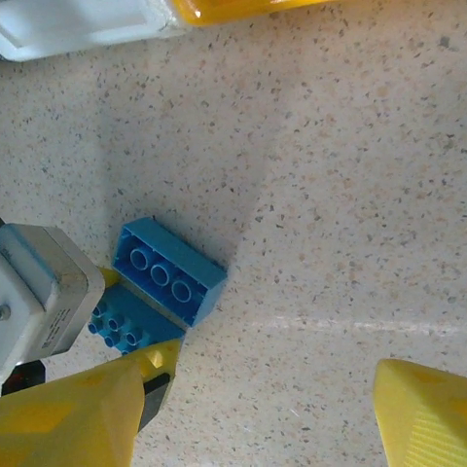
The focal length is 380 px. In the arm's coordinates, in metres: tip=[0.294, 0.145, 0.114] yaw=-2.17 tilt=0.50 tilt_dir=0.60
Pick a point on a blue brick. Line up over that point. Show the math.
Blue brick: at (182, 279)
Spot straight below the gripper: (355, 254)
Error right in the image ≈ -0.085 m
Error up in the image ≈ -0.019 m
Image right, in the arm's axes = (cos(yaw), sin(yaw)) = (cos(-2.17), sin(-2.17)) = (-0.564, -0.826)
Image up, in the arm's axes = (-sin(yaw), cos(yaw)) = (0.826, -0.564)
Move = error right * image right + error up * image up = -0.085 * (-0.564, -0.826) + (-0.019) * (0.826, -0.564) = (0.032, 0.081) m
Goal = tip + move = (0.294, 0.145) + (0.032, 0.081) = (0.326, 0.226) m
Length of the move = sqrt(0.032^2 + 0.081^2) = 0.087 m
Lined up already (within 0.02 m)? 0.087 >= 0.02, so no
